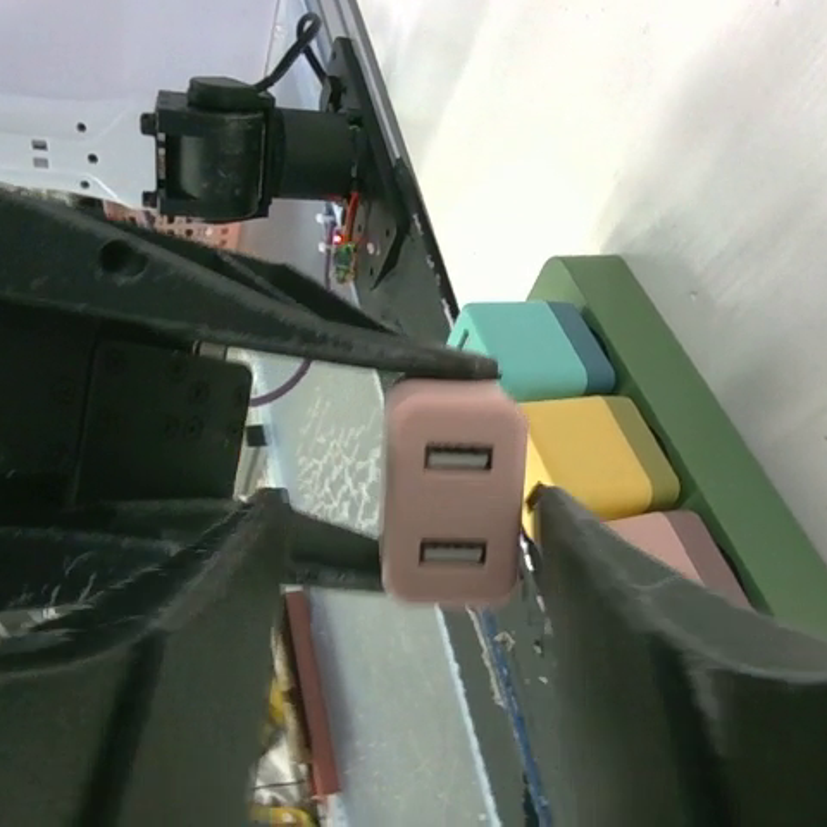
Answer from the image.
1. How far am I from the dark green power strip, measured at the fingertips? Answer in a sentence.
The dark green power strip lies roughly 128 mm from the fingertips.
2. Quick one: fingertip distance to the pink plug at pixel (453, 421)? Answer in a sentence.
The separation between the fingertips and the pink plug measures 24 mm.
